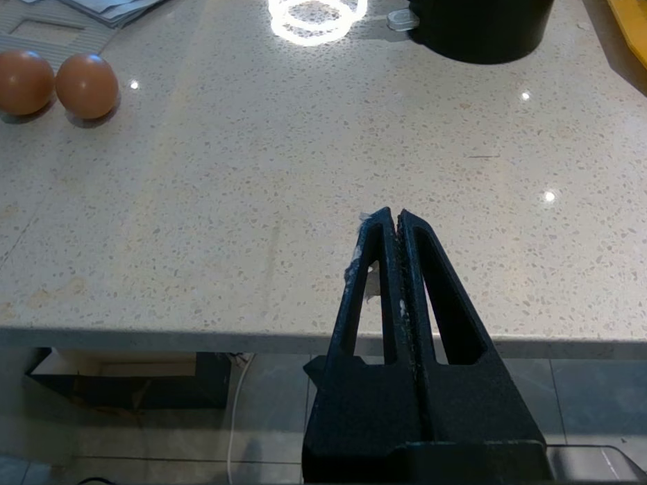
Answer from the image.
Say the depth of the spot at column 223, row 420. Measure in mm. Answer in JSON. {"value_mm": 1089}
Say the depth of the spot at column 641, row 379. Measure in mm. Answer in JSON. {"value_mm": 1033}
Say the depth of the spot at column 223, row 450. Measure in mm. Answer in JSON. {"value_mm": 1050}
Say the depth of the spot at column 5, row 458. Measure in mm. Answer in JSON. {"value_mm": 1093}
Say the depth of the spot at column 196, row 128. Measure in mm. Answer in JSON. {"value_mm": 387}
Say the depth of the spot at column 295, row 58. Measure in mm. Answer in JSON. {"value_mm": 434}
